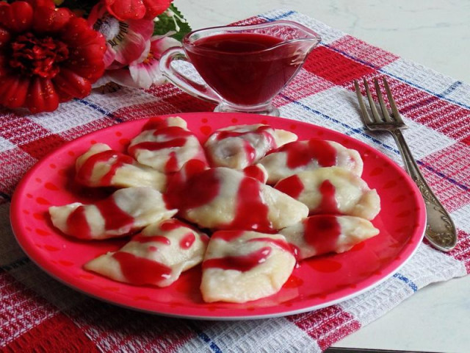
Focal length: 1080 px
the glass gravy boat located at [241, 63] grasp width:
6.5 cm
the dumpling with red sauce located at [230, 201] maximum length:
8.4 cm
nearest pick (the pink plate located at [184, 292], the fork handle located at [433, 207]):
The pink plate
longest extent of the pink plate located at [184, 292]:
23.9 cm
the glass gravy boat located at [241, 63] tip-to-tip length:
11.8 cm
